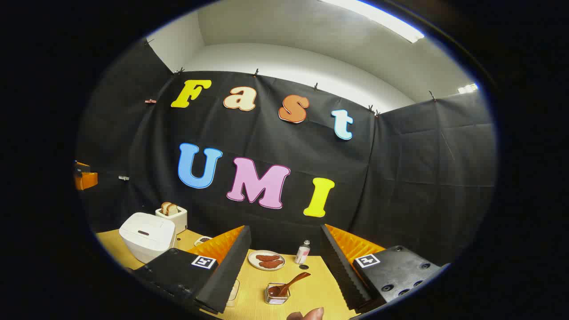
Is it the case that point (x=257, y=69) is closer to the camera than point (x=258, y=179)? Answer yes or no.

no

How much distance separates the camera from point (x=274, y=100)? No need to be exact.

38 inches

depth of point (x=398, y=151)
No need to be exact.

31 inches

does the camera sit more than 15 inches from point (x=275, y=160)
Answer yes or no.

yes

Does the gap between the lens and point (x=267, y=226) exceed 20 inches? Answer yes or no.

yes

